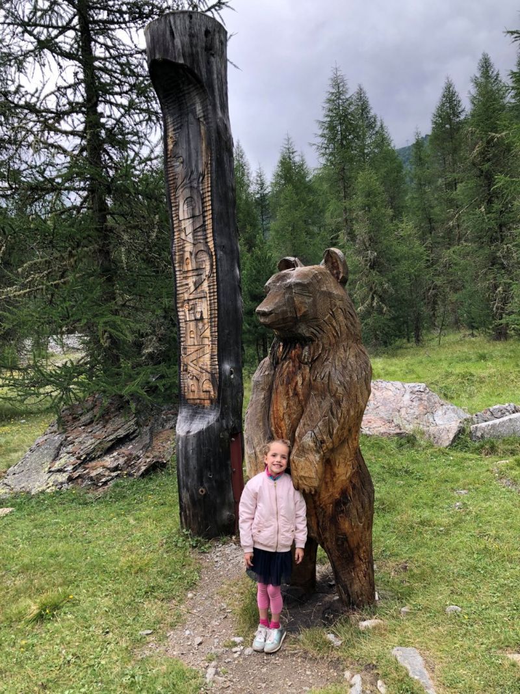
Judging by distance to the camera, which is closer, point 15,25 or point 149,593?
point 149,593

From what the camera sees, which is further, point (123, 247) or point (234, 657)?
point (123, 247)

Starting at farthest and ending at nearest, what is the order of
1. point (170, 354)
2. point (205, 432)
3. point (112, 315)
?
1. point (170, 354)
2. point (112, 315)
3. point (205, 432)

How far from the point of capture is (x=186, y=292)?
4.77 metres

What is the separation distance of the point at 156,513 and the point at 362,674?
3.37m

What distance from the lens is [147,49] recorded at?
4.45 metres

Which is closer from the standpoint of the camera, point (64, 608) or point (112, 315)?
point (64, 608)

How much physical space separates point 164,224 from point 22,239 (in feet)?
7.50

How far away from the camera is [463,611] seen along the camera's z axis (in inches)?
116

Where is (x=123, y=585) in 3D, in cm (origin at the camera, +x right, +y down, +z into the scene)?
(-116, 203, 366)

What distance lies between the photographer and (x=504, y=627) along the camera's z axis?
2.73m

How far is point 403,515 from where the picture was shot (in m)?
4.74

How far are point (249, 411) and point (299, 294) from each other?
0.93 metres

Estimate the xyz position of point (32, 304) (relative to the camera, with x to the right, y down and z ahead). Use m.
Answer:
(-3.78, -0.70, 7.15)

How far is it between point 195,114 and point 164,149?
53 cm

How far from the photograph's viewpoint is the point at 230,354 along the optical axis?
15.5ft

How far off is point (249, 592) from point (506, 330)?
16356 millimetres

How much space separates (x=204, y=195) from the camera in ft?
15.2

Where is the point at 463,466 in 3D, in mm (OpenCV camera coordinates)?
(2825, 1658, 5961)

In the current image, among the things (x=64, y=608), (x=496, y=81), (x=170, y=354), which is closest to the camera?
(x=64, y=608)

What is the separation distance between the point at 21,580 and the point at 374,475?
14.2 feet

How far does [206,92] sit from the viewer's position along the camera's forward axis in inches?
179

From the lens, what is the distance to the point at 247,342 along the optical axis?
13617 millimetres
